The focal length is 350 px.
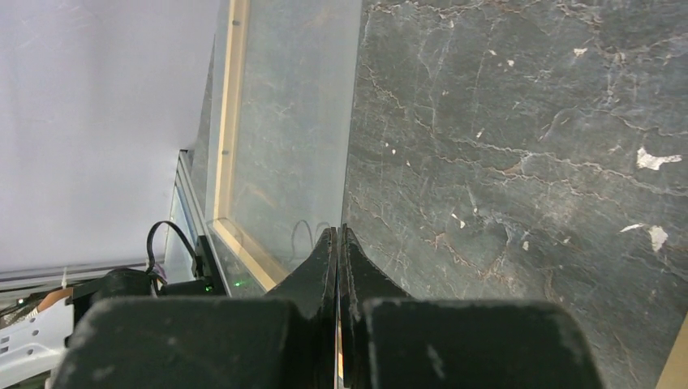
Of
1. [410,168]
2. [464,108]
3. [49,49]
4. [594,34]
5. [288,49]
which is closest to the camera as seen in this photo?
[594,34]

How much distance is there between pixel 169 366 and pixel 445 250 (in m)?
0.164

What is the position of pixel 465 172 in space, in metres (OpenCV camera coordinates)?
(0.059, -0.011, 0.168)

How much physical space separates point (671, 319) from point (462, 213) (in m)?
0.081

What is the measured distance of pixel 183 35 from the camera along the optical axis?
53.6cm

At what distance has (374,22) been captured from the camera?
0.218 metres

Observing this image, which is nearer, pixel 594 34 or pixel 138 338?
pixel 138 338

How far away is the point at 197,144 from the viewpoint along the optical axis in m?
0.556

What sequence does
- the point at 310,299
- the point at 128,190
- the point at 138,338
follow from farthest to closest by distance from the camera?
the point at 128,190
the point at 310,299
the point at 138,338

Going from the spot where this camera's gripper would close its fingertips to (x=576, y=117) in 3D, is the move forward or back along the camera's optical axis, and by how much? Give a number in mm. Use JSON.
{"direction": "back", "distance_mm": 20}

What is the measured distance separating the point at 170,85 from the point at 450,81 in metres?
0.537

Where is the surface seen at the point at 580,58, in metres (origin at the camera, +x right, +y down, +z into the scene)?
(0.088, -0.051, 0.128)

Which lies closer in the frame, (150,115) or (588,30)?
(588,30)

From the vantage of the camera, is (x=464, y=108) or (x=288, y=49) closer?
(x=464, y=108)

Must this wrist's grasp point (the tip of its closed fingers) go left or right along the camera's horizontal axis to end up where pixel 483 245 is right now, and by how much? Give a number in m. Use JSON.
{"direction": "right", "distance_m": 0.067}

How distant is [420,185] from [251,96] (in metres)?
0.253

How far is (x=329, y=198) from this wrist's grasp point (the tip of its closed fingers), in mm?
111

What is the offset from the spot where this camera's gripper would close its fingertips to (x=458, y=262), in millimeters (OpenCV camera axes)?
(59, 16, 22)

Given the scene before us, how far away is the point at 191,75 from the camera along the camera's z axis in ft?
1.898

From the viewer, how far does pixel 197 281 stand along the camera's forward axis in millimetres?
465

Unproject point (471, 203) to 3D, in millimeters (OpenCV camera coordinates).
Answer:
(61, 3, 166)

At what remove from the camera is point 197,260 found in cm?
50.3

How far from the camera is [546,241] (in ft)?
0.456

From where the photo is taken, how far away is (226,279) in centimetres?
45.1

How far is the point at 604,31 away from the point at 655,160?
0.048 metres

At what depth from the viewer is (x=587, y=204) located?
12.7cm

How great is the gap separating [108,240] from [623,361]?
813 millimetres
